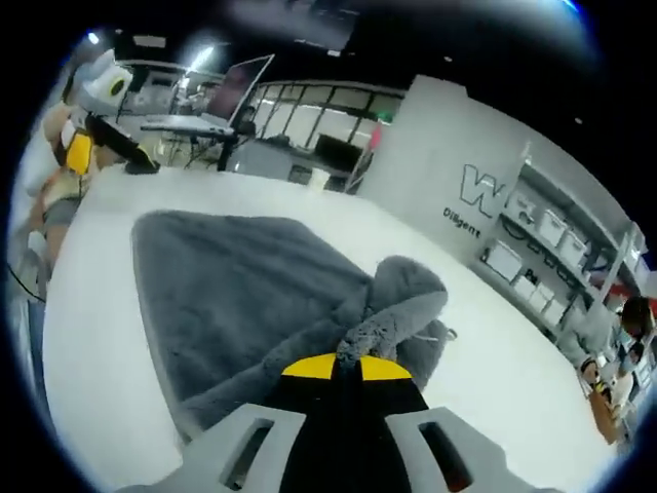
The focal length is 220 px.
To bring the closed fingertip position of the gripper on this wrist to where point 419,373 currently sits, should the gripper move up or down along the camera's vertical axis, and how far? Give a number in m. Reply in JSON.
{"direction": "down", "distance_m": 0.072}

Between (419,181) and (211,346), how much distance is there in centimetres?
271.4

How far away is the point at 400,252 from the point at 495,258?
1832 millimetres

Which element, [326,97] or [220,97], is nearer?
[220,97]

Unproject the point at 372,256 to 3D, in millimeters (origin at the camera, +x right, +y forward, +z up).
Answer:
(66, 458, 0)

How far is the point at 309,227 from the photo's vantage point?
44.7 centimetres

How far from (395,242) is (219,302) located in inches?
21.71

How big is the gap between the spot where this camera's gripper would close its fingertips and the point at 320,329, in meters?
0.080

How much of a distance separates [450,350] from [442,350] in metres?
0.034

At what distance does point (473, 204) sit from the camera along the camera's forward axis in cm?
215.1

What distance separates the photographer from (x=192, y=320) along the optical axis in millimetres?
143

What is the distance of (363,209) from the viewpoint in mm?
886

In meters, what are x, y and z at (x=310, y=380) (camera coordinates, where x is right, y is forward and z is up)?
(-0.012, 0.078, -0.051)

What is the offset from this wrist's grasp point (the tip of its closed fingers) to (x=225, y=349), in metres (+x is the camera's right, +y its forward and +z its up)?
(-0.100, 0.011, -0.017)

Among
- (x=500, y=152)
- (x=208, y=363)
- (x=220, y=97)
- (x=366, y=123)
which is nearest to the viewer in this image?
(x=208, y=363)

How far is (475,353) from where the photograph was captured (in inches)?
11.53

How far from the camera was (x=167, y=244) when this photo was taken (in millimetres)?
196

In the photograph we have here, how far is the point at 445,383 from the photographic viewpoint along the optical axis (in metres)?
0.208

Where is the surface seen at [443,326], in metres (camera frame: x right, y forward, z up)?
(0.157, 0.293, -0.106)

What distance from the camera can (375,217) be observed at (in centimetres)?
83.7

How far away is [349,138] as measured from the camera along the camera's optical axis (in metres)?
3.424

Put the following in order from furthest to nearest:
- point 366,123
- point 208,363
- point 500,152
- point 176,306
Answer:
point 366,123 > point 500,152 > point 176,306 > point 208,363

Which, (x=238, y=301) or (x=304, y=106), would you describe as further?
(x=304, y=106)

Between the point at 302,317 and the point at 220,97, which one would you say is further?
the point at 220,97

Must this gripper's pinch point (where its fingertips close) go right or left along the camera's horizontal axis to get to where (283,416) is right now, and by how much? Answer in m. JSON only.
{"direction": "left", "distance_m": 0.030}

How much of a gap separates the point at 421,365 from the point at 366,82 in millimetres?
4180

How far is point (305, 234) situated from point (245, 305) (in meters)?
0.215
